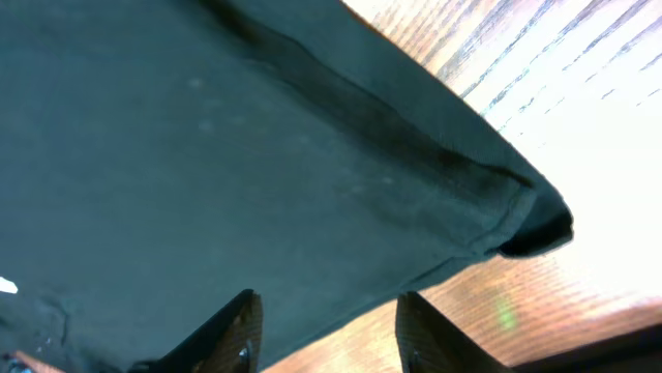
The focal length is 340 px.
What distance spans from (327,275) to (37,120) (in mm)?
205

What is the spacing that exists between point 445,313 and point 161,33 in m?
0.234

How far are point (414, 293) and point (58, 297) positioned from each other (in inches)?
17.20

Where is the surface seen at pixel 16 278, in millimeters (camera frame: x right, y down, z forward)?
(-339, 101, 361)

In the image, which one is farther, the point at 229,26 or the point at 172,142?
the point at 172,142

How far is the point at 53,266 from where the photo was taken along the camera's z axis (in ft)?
1.060

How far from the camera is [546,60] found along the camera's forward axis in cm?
12.2

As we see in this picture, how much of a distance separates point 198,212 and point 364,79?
0.145 m

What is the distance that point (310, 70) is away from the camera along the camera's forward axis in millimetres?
146

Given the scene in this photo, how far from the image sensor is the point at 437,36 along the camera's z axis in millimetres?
126

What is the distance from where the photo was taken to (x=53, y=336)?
1.476 ft

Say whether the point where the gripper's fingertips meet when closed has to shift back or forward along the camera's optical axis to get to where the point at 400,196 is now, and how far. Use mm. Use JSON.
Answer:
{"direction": "forward", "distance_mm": 79}

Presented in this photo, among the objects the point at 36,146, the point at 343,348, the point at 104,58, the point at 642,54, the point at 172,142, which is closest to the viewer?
the point at 642,54

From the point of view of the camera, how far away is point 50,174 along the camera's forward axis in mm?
233

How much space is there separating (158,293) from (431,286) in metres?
0.244

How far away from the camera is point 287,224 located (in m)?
0.210

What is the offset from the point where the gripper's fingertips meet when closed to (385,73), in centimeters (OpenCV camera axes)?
(2.4, -8.1, 4.4)

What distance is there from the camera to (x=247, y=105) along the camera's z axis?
0.162 meters

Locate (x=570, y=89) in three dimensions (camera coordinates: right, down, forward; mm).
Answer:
(92, -36, 126)

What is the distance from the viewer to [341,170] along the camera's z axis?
0.174 meters

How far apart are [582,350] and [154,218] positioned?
28.8 centimetres

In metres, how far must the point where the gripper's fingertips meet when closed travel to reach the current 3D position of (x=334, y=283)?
0.146

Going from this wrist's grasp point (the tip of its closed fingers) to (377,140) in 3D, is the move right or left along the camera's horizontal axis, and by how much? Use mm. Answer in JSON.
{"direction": "right", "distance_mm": 23}

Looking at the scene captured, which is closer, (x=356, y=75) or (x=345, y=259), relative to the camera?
(x=356, y=75)

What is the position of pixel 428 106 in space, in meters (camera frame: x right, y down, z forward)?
(0.043, -0.034, 0.143)

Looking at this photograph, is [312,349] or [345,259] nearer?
[345,259]

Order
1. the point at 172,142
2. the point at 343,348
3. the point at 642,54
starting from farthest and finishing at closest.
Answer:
the point at 343,348
the point at 172,142
the point at 642,54
